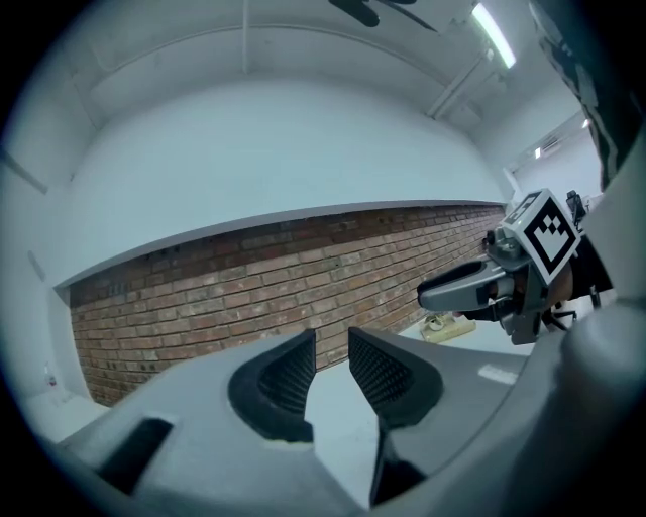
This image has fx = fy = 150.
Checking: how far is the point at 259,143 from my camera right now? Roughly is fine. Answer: 24 inches
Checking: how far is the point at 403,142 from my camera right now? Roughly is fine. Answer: 37 inches
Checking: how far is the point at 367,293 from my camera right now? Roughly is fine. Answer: 29 inches
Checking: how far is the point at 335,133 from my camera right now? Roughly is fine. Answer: 30 inches
